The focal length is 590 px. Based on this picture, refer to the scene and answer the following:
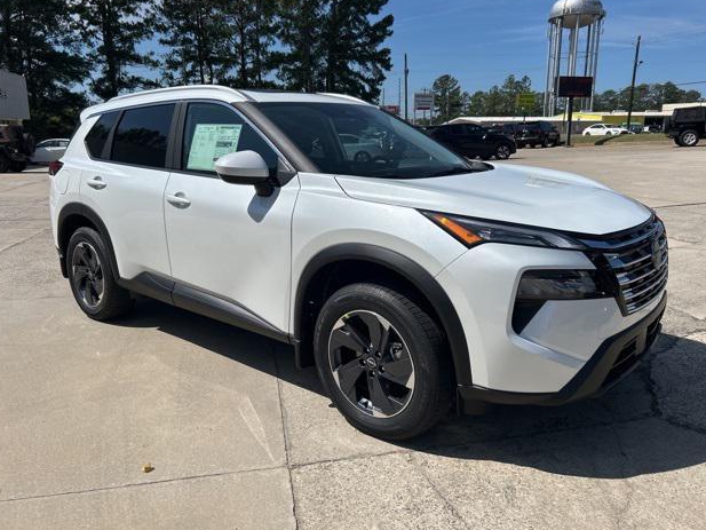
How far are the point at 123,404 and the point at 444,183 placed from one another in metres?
2.20

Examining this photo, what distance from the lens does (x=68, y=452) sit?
2934 millimetres

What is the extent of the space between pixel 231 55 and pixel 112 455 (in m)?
44.5

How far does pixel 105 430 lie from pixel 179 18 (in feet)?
149

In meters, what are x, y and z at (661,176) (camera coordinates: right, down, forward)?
(7.87, -2.24, 15.02)

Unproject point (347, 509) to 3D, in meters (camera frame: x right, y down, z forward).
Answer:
(-0.02, 1.03, 2.50)

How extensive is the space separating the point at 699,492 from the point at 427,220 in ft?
5.43

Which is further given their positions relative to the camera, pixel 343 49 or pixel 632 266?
pixel 343 49

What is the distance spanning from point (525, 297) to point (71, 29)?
1882 inches

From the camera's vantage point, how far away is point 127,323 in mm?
4776

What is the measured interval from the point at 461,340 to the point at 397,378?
0.43m

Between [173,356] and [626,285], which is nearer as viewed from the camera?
[626,285]

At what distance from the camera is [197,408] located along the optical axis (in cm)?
337

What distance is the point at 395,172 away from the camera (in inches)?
129

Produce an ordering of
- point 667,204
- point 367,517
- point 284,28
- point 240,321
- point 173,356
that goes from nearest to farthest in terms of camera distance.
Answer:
point 367,517 → point 240,321 → point 173,356 → point 667,204 → point 284,28

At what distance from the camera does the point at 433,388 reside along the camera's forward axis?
2.67 metres

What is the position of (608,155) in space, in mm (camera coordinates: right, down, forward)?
(11593, -4991, 26820)

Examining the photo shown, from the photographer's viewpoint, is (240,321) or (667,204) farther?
(667,204)

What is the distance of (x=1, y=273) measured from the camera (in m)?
6.53

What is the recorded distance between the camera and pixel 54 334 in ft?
14.9

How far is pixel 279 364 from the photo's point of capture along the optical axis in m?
3.97

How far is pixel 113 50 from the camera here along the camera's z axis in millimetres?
41980

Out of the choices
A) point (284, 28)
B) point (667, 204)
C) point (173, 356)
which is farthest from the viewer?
point (284, 28)
